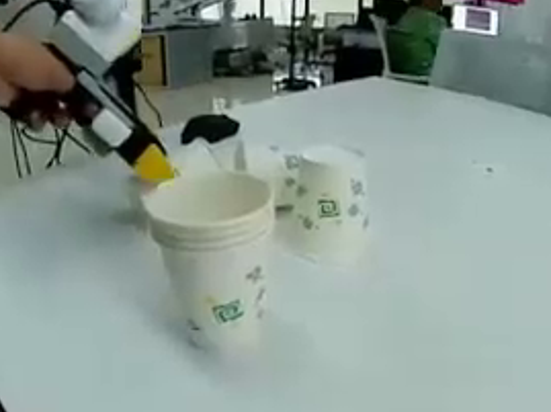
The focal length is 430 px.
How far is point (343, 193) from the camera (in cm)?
33.9
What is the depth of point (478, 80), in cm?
105.7
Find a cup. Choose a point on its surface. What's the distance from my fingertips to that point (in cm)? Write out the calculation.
Where the fingertips would meet: pixel (326, 408), depth ≈ 12.8 cm
Cup: pixel (232, 203), depth ≈ 26.3 cm
Forward = object depth - fingertip depth = 26.3 - 12.8 = 13.5 cm
Right of the fingertips ≈ -4.7 cm
Down from the fingertips ≈ -7.2 cm
Straight-line distance = √(forward² + right² + down²) = √(13.5² + (-4.7)² + (-7.2)²) = 16.0 cm
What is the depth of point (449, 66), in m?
1.10
